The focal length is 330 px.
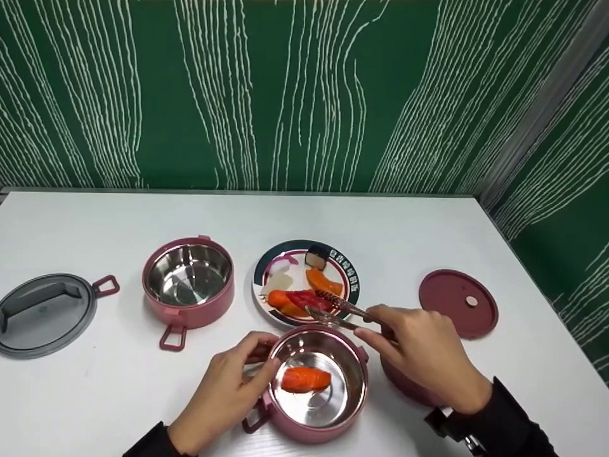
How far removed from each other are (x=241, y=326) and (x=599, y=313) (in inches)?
26.42

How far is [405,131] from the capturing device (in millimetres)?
760

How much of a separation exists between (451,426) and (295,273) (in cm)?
34.3

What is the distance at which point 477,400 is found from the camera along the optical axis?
36.8 centimetres

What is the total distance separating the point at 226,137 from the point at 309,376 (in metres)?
0.505

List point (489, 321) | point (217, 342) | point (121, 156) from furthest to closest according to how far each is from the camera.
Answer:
point (121, 156) → point (489, 321) → point (217, 342)

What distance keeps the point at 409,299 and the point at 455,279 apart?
11.6cm

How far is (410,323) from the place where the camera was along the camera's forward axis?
40.5 cm

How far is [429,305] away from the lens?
2.100ft

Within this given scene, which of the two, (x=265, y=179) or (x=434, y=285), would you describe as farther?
(x=265, y=179)

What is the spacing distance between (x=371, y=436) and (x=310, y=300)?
0.668 feet

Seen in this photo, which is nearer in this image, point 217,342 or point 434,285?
point 217,342

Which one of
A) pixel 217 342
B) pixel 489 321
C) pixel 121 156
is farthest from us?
pixel 121 156

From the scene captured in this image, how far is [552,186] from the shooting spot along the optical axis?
0.741m

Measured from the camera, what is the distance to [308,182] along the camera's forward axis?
84.4cm

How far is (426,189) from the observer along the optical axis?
2.989 feet

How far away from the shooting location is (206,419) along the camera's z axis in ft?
1.208

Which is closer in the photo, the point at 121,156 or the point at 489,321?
the point at 489,321

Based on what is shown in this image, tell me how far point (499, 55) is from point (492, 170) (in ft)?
1.037

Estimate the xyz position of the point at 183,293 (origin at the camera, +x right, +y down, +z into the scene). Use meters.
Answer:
(-0.216, 0.115, 0.589)

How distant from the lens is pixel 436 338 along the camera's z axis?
397 millimetres

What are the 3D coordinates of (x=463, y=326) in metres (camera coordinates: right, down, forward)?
(0.288, 0.177, 0.611)

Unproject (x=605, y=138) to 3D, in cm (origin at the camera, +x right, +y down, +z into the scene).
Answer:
(56.8, -17.0, 64.4)
